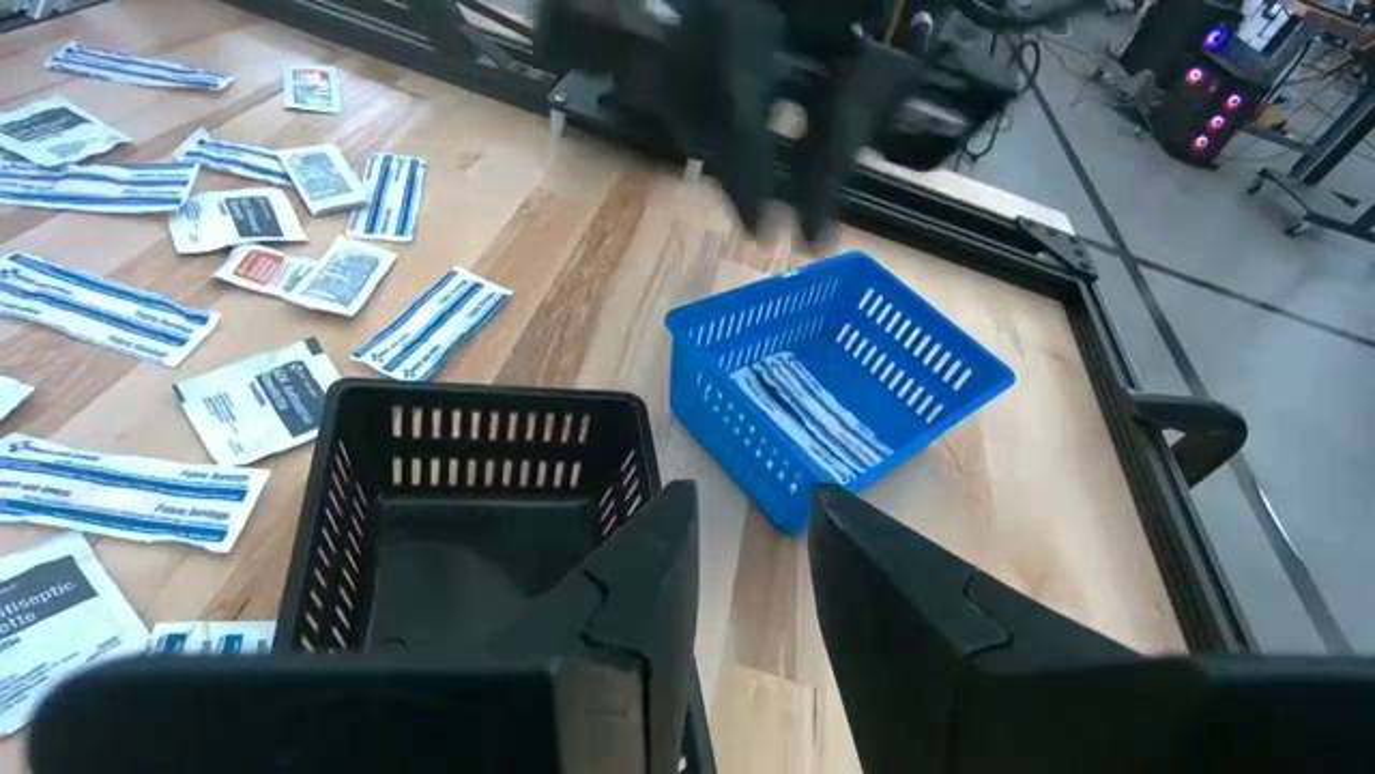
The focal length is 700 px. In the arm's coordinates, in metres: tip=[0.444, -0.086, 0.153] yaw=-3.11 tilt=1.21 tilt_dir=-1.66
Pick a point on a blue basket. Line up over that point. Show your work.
Blue basket: at (905, 368)
Spot straight below the gripper: below the image
Gap right in the image ~ 0.154 m
Gap up in the image ~ 0.228 m
Image right, in the arm's axes = (cos(yaw), sin(yaw)) = (cos(-3.11), sin(-3.11)) = (-1.000, -0.032)
Image up, in the arm's axes = (-sin(yaw), cos(yaw)) = (0.032, -1.000)
Move = gap right * image right + gap up * image up = 0.154 * (-1.000, -0.032) + 0.228 * (0.032, -1.000) = (-0.147, -0.233) m
Target = tip + move = (0.444, -0.086) + (-0.147, -0.233) = (0.297, -0.319) m
Length of the move = sqrt((-0.147)**2 + (-0.233)**2) = 0.275 m
Lined up already (within 0.02 m)? 0.275 >= 0.02, so no
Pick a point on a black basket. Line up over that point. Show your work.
Black basket: at (527, 454)
Spot straight below the gripper: below the image
Gap right in the image ~ -0.037 m
Gap up in the image ~ 0.119 m
Image right, in the arm's axes = (cos(yaw), sin(yaw)) = (cos(-3.11), sin(-3.11)) = (-1.000, -0.032)
Image up, in the arm's axes = (-sin(yaw), cos(yaw)) = (0.032, -1.000)
Move = gap right * image right + gap up * image up = -0.037 * (-1.000, -0.032) + 0.119 * (0.032, -1.000) = (0.041, -0.118) m
Target = tip + move = (0.444, -0.086) + (0.041, -0.118) = (0.485, -0.204) m
Length of the move = sqrt(0.041**2 + (-0.118)**2) = 0.125 m
Lined up already (within 0.02 m)? 0.125 >= 0.02, so no
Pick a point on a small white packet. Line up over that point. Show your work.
Small white packet: at (226, 218)
Spot straight below the gripper: below the image
Gap right in the image ~ -0.214 m
Gap up in the image ~ 0.256 m
Image right, in the arm's axes = (cos(yaw), sin(yaw)) = (cos(-3.11), sin(-3.11)) = (-1.000, -0.032)
Image up, in the arm's axes = (-sin(yaw), cos(yaw)) = (0.032, -1.000)
Move = gap right * image right + gap up * image up = -0.214 * (-1.000, -0.032) + 0.256 * (0.032, -1.000) = (0.222, -0.249) m
Target = tip + move = (0.444, -0.086) + (0.222, -0.249) = (0.666, -0.335) m
Length of the move = sqrt(0.222**2 + (-0.249)**2) = 0.334 m
Lined up already (within 0.02 m)? 0.334 >= 0.02, so no
